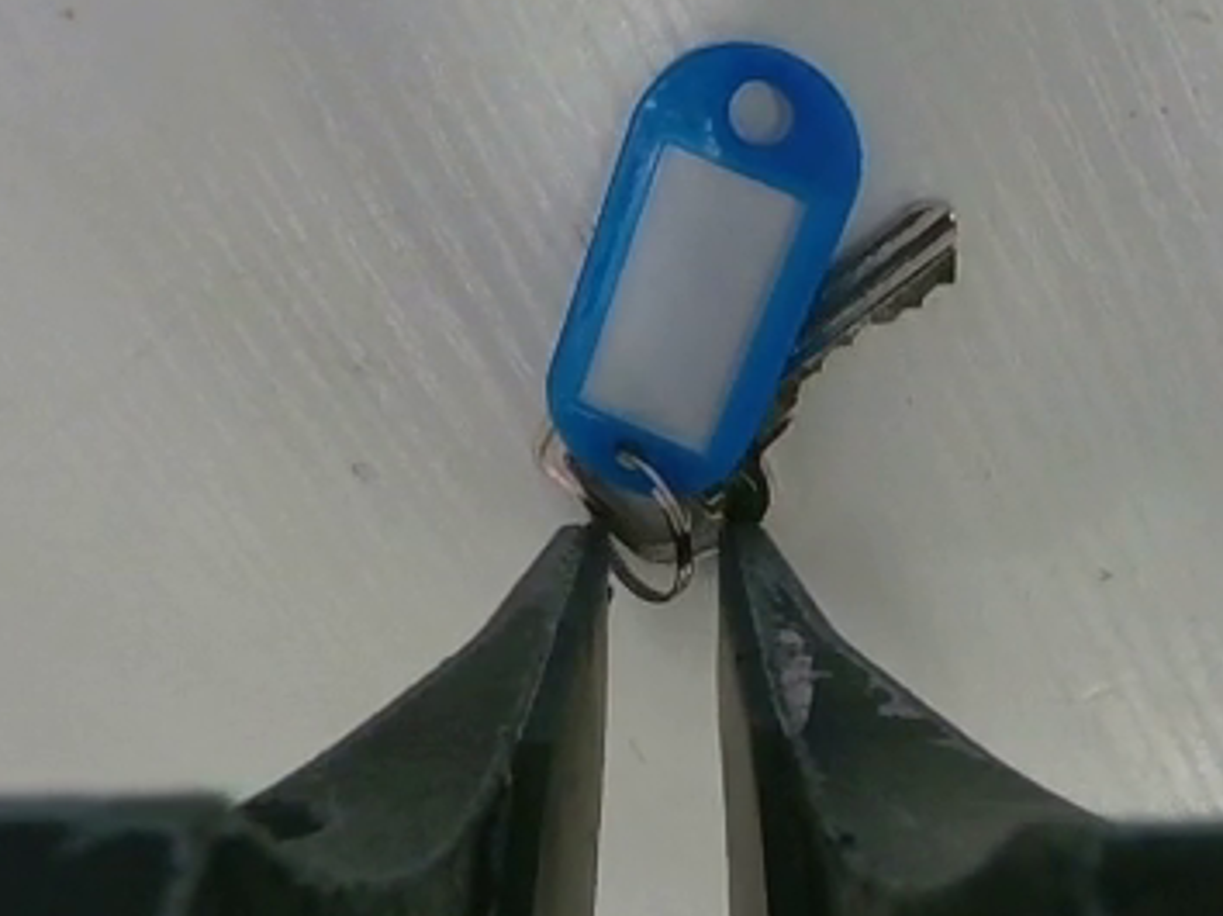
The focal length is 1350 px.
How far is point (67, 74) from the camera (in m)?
0.138
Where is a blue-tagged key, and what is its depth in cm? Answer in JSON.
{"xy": [737, 174], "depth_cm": 12.4}
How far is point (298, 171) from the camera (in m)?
0.137
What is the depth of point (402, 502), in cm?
15.6
